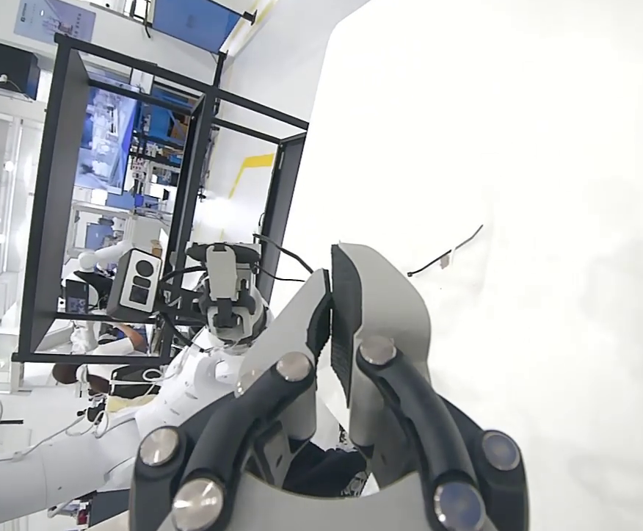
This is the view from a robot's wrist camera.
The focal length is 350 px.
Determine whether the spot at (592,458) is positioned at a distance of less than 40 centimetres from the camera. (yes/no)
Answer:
yes
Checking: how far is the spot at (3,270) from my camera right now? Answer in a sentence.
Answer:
It's 440.1 centimetres away.
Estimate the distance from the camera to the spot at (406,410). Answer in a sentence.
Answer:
The depth is 7.4 centimetres.
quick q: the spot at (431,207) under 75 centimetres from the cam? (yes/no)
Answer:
yes
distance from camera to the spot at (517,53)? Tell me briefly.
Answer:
Roughly 29.9 centimetres.
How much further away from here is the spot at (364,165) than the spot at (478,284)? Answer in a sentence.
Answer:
The spot at (364,165) is farther by 18.8 centimetres.
